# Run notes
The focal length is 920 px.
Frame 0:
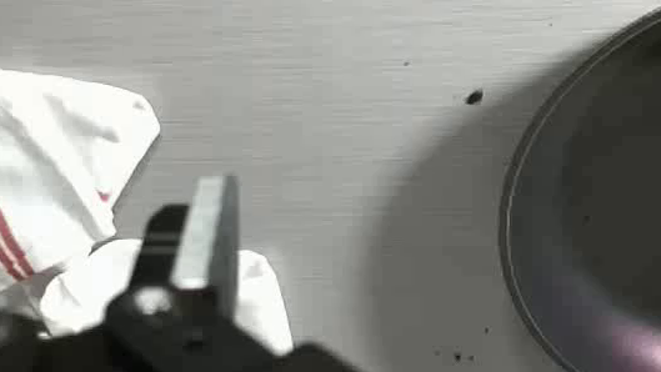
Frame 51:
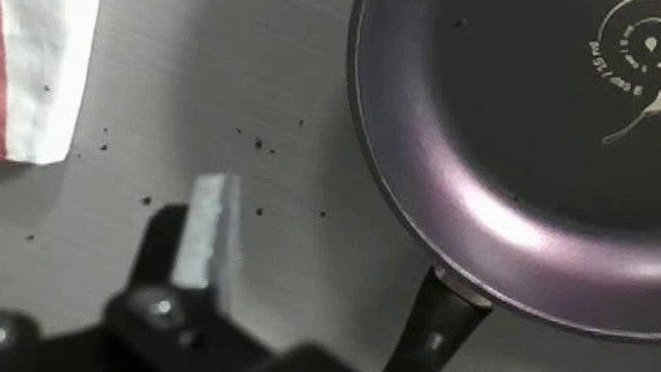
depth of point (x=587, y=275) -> 557 mm
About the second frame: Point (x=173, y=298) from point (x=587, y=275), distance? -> 475 mm
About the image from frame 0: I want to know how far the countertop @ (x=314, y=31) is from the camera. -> 569 mm
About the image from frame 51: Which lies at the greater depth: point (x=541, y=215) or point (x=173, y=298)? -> point (x=541, y=215)
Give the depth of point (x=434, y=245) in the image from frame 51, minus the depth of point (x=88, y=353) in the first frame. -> 409 mm
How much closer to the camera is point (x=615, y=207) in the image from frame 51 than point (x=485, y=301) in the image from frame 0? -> 105 mm
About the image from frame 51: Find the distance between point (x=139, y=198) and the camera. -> 623 mm
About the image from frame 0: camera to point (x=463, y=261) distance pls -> 644 mm
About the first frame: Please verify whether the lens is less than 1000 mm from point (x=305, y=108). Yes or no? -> yes
